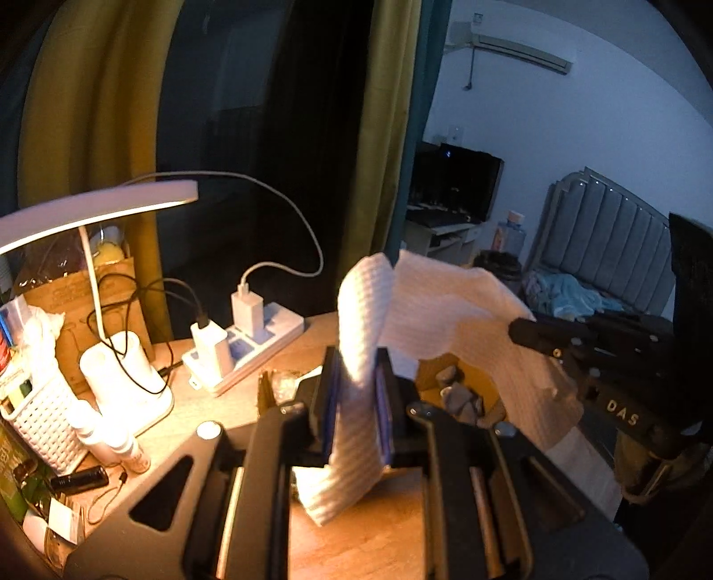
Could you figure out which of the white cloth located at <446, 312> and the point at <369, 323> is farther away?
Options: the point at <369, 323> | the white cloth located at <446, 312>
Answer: the white cloth located at <446, 312>
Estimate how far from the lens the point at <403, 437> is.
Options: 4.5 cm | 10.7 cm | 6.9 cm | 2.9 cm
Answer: 6.9 cm
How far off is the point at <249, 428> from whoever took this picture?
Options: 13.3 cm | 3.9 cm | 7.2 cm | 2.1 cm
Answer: 7.2 cm
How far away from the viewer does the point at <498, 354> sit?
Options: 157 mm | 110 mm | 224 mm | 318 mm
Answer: 157 mm
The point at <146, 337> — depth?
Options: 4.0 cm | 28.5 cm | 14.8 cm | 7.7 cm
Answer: 28.5 cm
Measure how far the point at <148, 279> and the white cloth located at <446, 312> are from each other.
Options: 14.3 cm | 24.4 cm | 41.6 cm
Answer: 41.6 cm
